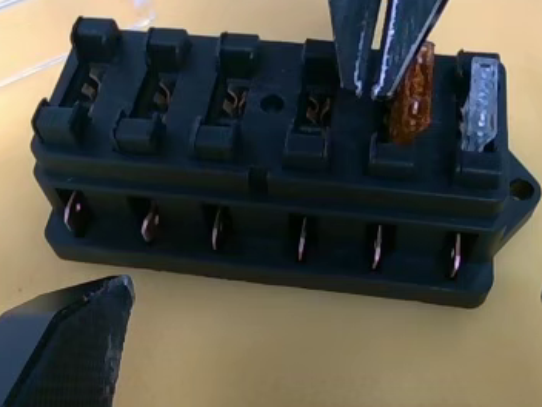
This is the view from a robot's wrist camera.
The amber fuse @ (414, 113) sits 4 inches from the camera.
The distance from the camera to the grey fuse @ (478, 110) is 4 inches.
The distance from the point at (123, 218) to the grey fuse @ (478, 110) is 3 inches.
